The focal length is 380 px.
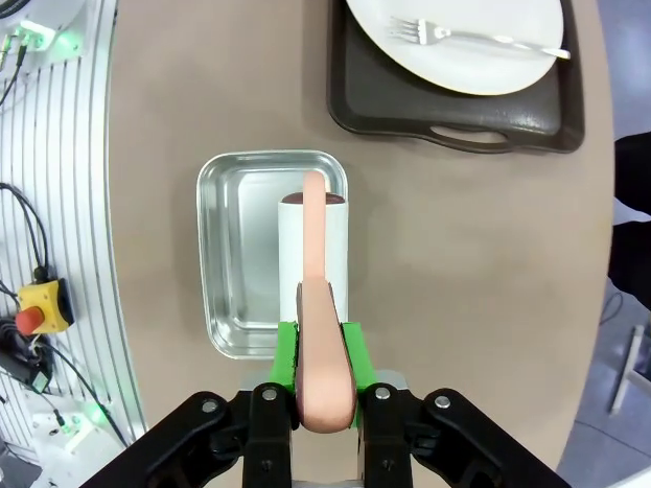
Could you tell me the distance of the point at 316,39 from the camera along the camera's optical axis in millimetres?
340

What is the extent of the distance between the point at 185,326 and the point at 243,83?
0.261 m

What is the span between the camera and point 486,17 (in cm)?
32.4

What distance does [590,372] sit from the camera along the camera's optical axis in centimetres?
138.4

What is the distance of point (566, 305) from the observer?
1.297ft

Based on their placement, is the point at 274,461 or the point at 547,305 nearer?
the point at 274,461

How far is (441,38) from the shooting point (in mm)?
327

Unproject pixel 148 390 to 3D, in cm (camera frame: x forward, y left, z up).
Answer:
(39.6, 21.2, -17.4)

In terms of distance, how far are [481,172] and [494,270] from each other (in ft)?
0.349

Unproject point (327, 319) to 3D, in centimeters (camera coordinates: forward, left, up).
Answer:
(13.7, -0.1, -2.7)

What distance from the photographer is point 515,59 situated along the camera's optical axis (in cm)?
32.6

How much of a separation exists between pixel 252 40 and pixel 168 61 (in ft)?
0.294

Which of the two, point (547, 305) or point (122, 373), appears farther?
point (122, 373)

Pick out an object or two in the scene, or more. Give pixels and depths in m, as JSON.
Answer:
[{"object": "pan", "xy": [235, 257], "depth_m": 0.371}, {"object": "roller", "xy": [312, 257], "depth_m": 0.166}]

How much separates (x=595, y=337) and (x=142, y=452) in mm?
528

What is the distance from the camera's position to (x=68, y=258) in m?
0.511

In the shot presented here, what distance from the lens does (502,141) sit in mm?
362

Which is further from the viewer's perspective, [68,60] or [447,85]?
[68,60]
